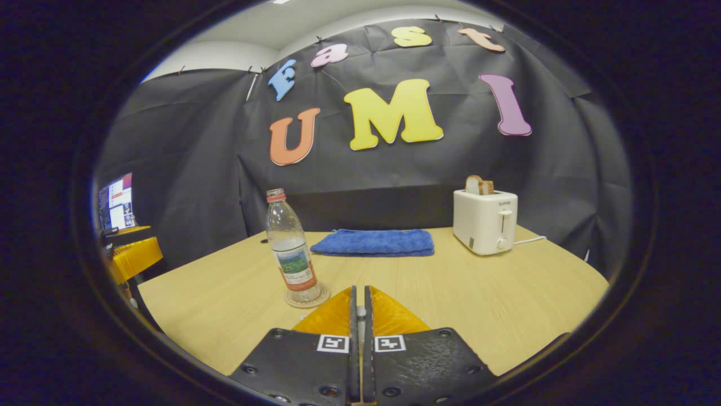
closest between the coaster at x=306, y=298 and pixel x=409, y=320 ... pixel x=409, y=320
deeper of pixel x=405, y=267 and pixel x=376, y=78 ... pixel x=376, y=78
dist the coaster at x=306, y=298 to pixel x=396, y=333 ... 24.1 cm
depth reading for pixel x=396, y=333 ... 7.2 cm
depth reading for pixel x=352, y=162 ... 68.5 cm
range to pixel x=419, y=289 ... 28.2 cm
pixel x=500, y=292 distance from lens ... 20.4 cm
